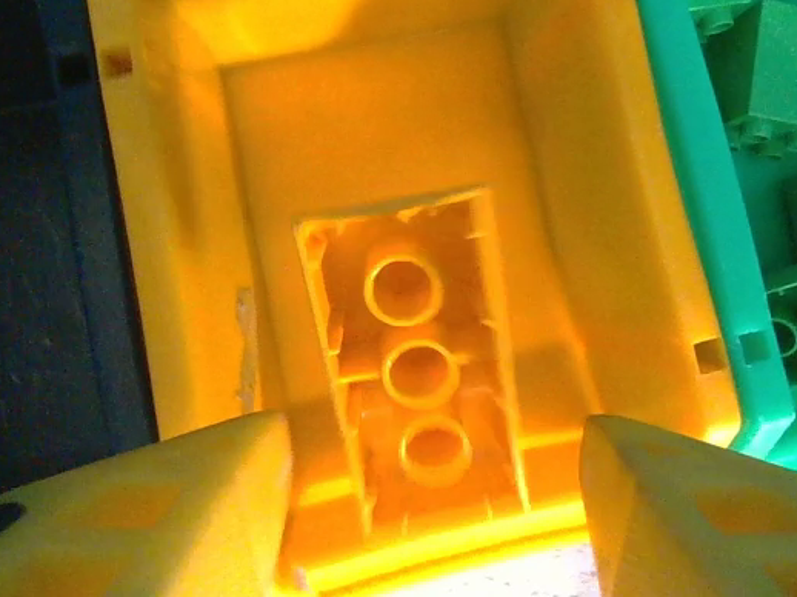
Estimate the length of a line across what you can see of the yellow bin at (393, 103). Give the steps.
Physical size ≈ 11.9 cm
Opposite edges: (135, 270), (674, 177)
Size in the image = √((674 - 135)² + (270 - 177)²) = 547 px
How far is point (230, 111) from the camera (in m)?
0.202
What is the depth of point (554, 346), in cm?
20.3
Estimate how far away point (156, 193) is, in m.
0.126
